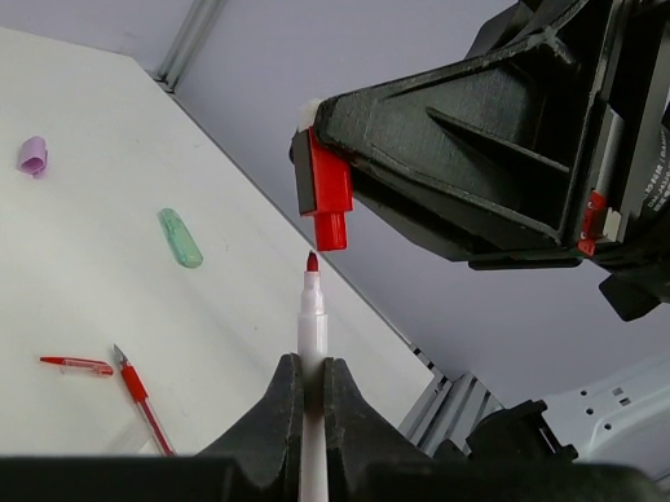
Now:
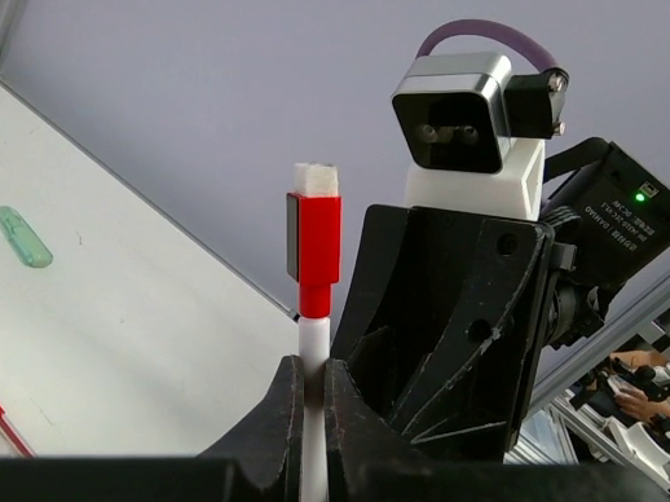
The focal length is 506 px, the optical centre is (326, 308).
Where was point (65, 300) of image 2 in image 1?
[208, 301]
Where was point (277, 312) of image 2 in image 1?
[401, 344]
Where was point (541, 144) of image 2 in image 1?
moved
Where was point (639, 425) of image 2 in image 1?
out of view
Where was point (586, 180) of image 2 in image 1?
moved
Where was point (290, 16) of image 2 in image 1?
[452, 51]
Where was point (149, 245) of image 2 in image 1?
[286, 259]
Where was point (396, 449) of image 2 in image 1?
on the gripper
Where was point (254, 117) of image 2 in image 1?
hidden
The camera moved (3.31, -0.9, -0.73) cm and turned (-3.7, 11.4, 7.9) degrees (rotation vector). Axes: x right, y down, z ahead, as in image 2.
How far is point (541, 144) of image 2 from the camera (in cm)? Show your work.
Match in image 1: it moved, so can't triangulate
Depth ≈ 20.2 cm
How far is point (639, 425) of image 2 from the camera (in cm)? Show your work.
Match in image 1: out of view, so can't triangulate
Depth ≈ 129.8 cm
